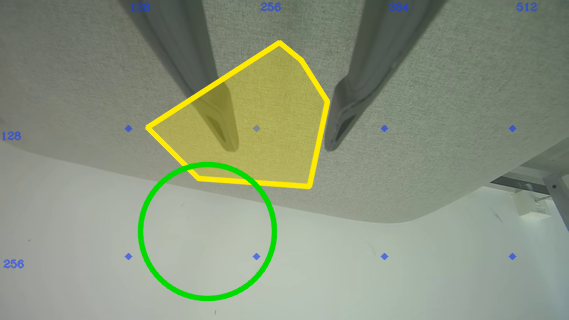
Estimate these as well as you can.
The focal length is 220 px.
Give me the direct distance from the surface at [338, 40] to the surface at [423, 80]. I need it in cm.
8.8cm.
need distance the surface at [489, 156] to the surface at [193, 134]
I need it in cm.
38.0cm.
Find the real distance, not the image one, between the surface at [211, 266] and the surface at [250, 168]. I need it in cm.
39.0cm.
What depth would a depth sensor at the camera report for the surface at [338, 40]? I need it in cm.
17.9cm.
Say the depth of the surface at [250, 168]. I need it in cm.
34.1cm.
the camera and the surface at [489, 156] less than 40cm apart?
Yes.
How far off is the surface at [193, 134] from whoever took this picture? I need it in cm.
29.1cm.
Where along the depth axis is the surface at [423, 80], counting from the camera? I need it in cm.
19.2cm.
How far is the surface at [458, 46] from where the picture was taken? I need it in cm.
16.7cm.
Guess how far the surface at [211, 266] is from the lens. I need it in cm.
57.1cm.
